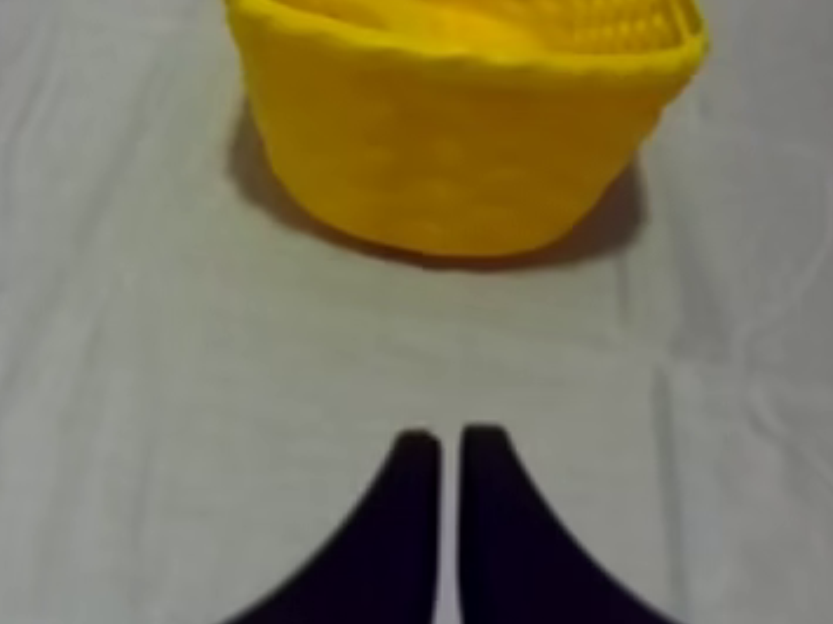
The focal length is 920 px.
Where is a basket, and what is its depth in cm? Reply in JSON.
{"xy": [458, 132], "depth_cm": 30.5}
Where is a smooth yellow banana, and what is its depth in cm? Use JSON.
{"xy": [411, 8], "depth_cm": 47.9}
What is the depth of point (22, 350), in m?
0.295
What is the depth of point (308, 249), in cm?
35.7
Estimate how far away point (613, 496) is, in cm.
30.9
